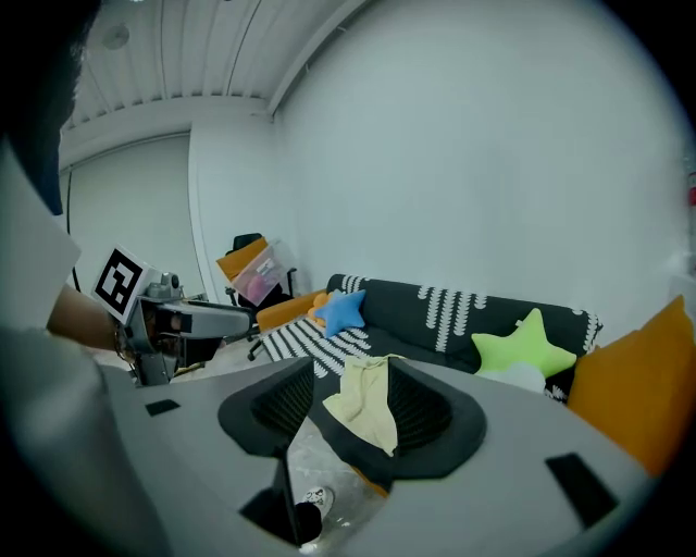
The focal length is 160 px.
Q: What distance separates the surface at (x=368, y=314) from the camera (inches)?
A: 39.9
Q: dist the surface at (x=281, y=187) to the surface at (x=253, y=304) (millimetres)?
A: 1343
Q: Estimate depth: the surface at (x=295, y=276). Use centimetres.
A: 191.4
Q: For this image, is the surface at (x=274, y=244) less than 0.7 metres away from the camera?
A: no
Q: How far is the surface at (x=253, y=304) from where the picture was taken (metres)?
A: 1.298
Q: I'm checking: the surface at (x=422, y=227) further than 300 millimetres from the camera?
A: yes
